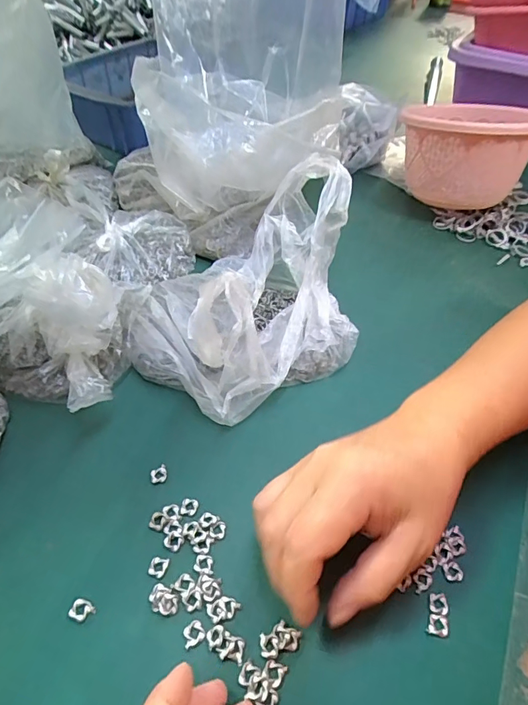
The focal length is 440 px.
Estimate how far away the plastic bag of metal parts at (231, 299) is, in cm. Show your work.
Edges: (131, 365), (351, 182)
True size ≈ 22.4 cm
Size in pixels = √((351 − 131)² + (365 − 182)²) = 286 px
Depth = focal length × true size / size in pixels = 440 × 22.4 / 286 = 34.5 cm
